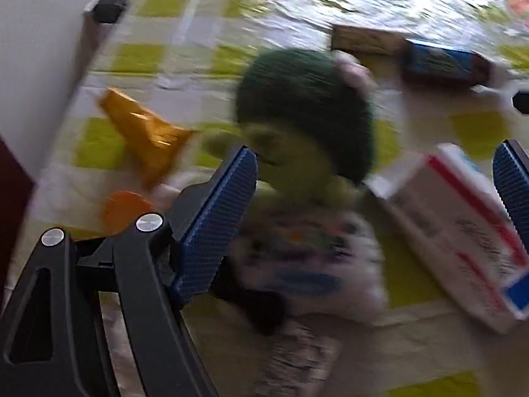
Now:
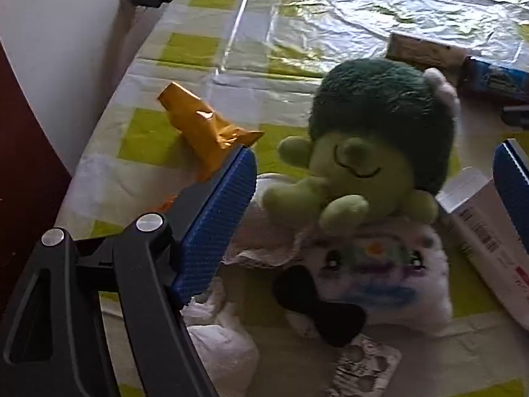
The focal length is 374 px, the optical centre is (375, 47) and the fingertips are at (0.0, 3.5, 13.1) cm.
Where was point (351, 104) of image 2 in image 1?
[257, 92]
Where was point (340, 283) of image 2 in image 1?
[264, 271]
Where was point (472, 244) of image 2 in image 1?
[409, 230]
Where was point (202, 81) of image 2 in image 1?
[149, 87]
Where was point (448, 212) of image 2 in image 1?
[383, 199]
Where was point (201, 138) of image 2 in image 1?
[138, 139]
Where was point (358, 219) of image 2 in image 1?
[264, 205]
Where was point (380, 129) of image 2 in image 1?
[285, 115]
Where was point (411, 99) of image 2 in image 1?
[313, 82]
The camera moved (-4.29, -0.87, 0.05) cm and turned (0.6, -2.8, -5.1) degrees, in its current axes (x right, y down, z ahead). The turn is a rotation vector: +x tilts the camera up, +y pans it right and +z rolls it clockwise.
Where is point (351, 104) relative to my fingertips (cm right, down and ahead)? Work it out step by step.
In image 1: (257, 92)
Lens distortion: small
Without the rotation = (257, 92) rotated by (-0.6, 2.8, 5.1) degrees = (273, 86)
Parallax in x = 273 - 351 = -78 px
Pixels from centre = 273 - 375 = -102 px
Depth = (focal length × move right - pixels from centre × move ahead) / parallax = (374 × (-4.29) - (-102) × 0.05) / (-78) = (-1604.46 - (-5.1)) / (-78) = -1599.36 / (-78) = 20.5 cm
Right of the camera = (x - centre x) × depth / focal length = (351 - 375) × 20.5 / 374 = -1.3 cm
Down from the camera = (y - centre y) × depth / focal length = (104 - 47) × 20.5 / 374 = 3.1 cm
Offset = (right, down, depth) - fingertips = (-1.3, 3.1, 20.5) - (0.0, 3.5, 13.1) = (-1.3, -0.4, 7.4) cm
Between the fingers? no
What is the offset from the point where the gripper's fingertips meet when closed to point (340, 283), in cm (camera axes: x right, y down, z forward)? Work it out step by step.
In image 1: (264, 271)
Lens distortion: too large to triangulate
Depth by eye ≈ 16.3 cm
Right of the camera ≈ -1.8 cm
Down from the camera ≈ 12.0 cm
Offset = (right, down, depth) - fingertips = (-1.8, 12.0, 16.3) - (0.0, 3.5, 13.1) = (-1.8, 8.5, 3.2) cm
Between the fingers? no
